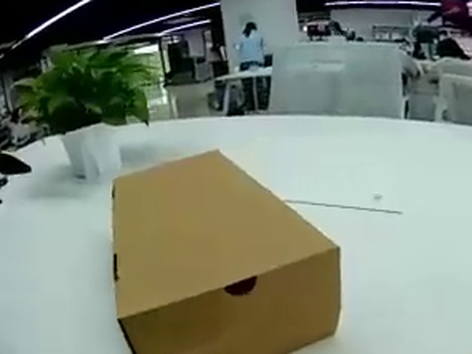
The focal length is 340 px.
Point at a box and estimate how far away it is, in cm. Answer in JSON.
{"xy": [228, 281], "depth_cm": 21.4}
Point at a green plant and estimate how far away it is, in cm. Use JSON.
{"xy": [88, 87], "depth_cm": 66.5}
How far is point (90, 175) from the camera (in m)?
0.77
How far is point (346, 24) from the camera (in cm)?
496.5
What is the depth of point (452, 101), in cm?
92.9
